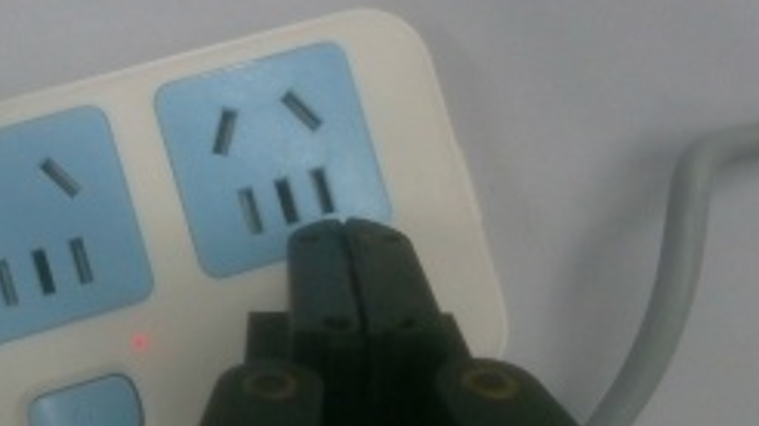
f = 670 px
Let's figure out how wide the end socket is. Report lengths in inches.
1.3 inches
Tell me the distance from the viewpoint to the end socket. Report lengths in inches.
4.5 inches
